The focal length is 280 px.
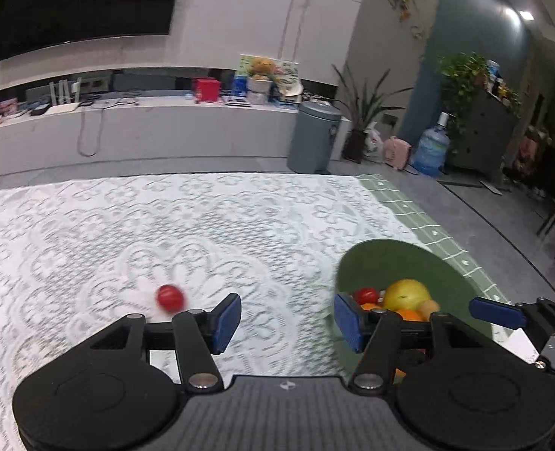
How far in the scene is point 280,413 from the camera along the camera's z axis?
0.161 ft

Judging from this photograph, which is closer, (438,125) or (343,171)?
(343,171)

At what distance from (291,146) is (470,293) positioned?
57.82 inches

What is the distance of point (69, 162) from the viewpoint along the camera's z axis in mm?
1210

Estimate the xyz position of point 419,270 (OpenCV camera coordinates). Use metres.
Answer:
(0.181, 0.057, 0.322)

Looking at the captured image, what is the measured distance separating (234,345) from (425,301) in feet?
0.681

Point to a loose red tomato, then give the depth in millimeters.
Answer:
[170,298], 266 millimeters

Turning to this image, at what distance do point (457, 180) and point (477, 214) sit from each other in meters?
0.687

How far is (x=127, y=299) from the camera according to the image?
0.275 m

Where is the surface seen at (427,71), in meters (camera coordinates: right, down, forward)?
(1.275, -1.340, 1.913)

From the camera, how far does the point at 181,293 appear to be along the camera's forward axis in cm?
27.7

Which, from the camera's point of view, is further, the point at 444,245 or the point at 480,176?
the point at 480,176

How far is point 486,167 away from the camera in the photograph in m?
2.558

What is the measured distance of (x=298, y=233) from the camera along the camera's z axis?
0.435 metres

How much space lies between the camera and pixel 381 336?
3.15 inches

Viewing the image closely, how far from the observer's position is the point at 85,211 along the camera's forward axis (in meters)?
0.375

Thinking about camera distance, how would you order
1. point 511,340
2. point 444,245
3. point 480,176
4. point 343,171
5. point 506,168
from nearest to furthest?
point 511,340
point 444,245
point 343,171
point 480,176
point 506,168

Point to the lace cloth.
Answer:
[210, 214]

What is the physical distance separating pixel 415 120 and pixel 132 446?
270.6 centimetres
